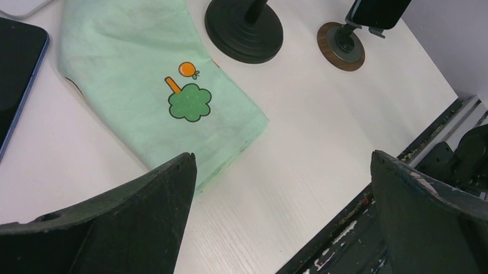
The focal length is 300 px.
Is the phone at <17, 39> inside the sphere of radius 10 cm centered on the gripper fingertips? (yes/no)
No
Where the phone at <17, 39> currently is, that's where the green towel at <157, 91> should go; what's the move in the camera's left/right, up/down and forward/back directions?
Left 11.7 cm; up 4.5 cm; back 4.2 cm
